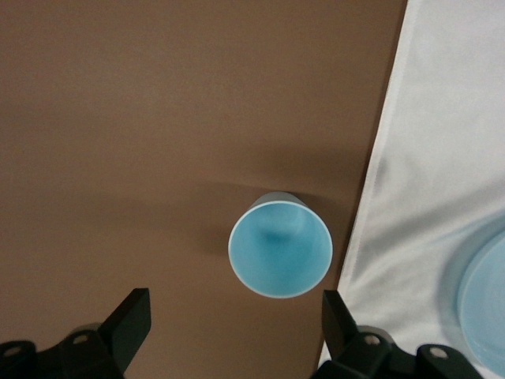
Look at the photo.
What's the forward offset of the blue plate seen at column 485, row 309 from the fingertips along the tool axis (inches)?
Projected onto the approach axis, the distance from the fingertips to the blue plate seen at column 485, row 309 comes to 5.7 in.
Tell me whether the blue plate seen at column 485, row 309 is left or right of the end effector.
The blue plate seen at column 485, row 309 is positioned to the gripper's right.
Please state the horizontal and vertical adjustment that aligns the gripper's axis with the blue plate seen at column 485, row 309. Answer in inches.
To line the gripper up with the blue plate seen at column 485, row 309 in its own frame, it should move 9.8 in to the right and 2.8 in down.
